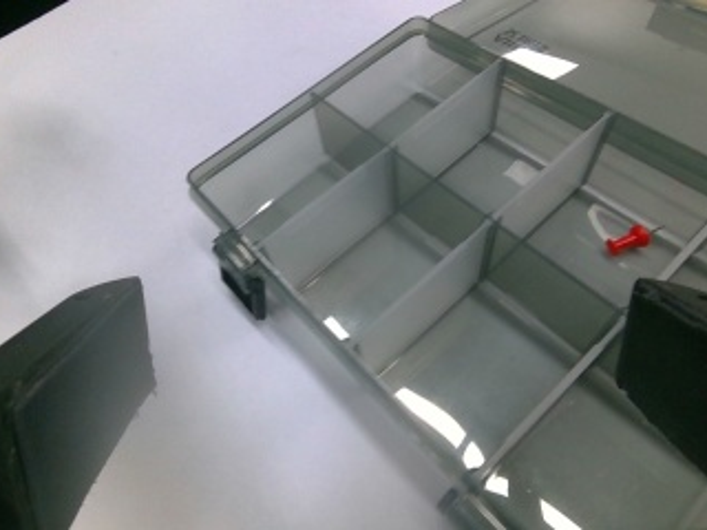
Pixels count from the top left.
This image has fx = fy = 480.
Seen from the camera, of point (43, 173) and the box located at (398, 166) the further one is point (43, 173).
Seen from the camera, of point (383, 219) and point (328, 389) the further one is point (383, 219).
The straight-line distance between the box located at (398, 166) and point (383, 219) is 3.1 cm.
